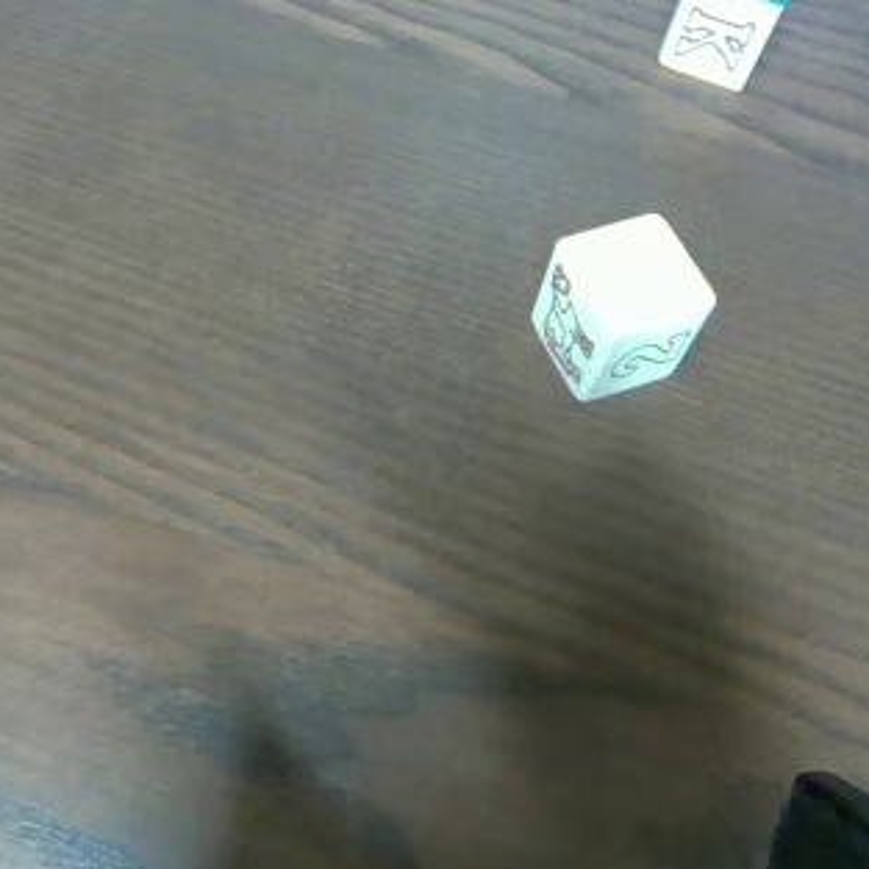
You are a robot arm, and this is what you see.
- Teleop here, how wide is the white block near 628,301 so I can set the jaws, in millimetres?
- ~39mm
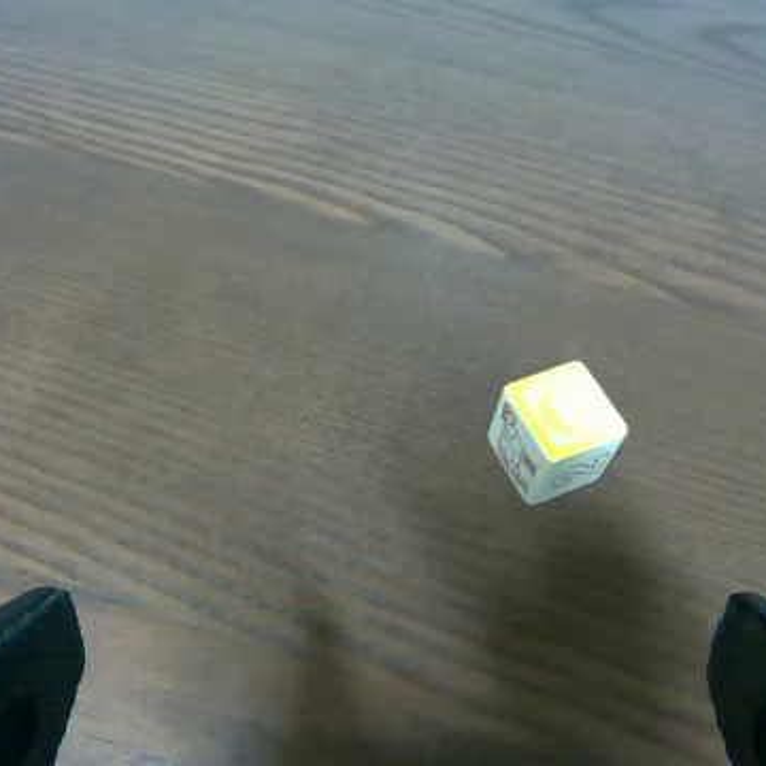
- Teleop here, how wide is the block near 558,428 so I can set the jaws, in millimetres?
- ~40mm
